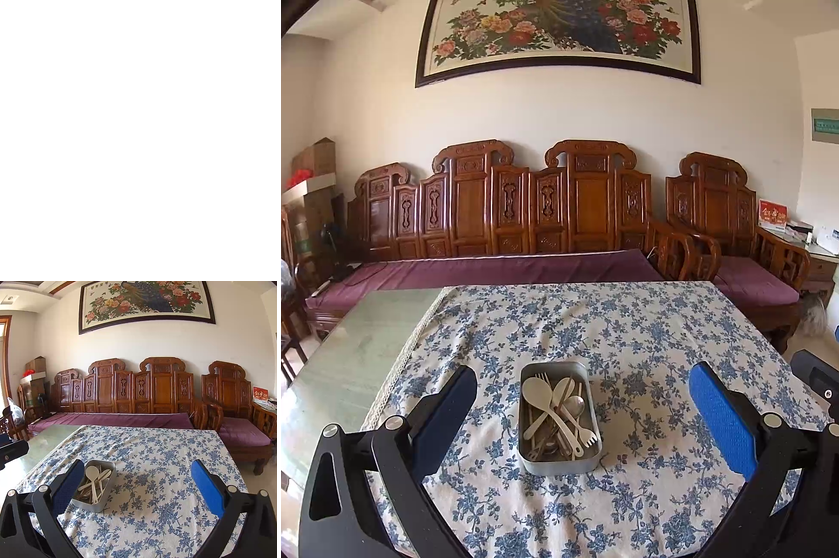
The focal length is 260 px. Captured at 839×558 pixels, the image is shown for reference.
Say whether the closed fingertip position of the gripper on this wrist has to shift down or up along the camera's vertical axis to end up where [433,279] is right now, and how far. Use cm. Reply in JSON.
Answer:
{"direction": "up", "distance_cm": 4.6}

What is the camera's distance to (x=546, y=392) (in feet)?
1.492

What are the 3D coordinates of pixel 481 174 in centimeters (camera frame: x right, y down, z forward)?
(-46.7, -61.5, 141.9)

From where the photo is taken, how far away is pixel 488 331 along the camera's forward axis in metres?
0.667

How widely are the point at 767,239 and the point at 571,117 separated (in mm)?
1437

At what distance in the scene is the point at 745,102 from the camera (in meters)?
1.196

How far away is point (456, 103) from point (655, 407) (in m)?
1.794

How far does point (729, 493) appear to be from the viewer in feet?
0.787

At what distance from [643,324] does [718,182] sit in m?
1.292

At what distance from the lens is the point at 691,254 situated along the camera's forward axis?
3.069 feet

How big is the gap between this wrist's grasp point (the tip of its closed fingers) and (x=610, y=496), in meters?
0.317

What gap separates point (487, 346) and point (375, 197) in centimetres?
156.3

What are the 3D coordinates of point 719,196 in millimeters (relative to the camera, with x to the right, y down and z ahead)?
(1007, -544, 1408)

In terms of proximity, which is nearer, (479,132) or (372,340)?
(372,340)

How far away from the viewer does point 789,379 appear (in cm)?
42.0

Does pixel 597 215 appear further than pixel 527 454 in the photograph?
Yes

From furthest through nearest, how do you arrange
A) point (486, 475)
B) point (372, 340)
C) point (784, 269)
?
point (784, 269) > point (372, 340) > point (486, 475)

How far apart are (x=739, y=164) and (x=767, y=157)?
0.294 metres

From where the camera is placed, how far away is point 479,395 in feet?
1.549

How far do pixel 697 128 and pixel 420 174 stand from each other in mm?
1798

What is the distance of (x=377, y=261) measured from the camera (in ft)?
4.946

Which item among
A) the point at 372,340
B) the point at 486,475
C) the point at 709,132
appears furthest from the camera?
the point at 709,132

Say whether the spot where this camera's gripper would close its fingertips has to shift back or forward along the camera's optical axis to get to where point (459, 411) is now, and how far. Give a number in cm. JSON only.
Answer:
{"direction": "back", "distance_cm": 3.2}

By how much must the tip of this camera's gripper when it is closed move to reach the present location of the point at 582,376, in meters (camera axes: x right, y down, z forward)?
(0.031, 0.148, 0.359)

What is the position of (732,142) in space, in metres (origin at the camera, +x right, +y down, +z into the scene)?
(1.135, -0.950, 1.321)

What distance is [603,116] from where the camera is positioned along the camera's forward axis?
133.7 centimetres

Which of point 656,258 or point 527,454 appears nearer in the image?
point 527,454
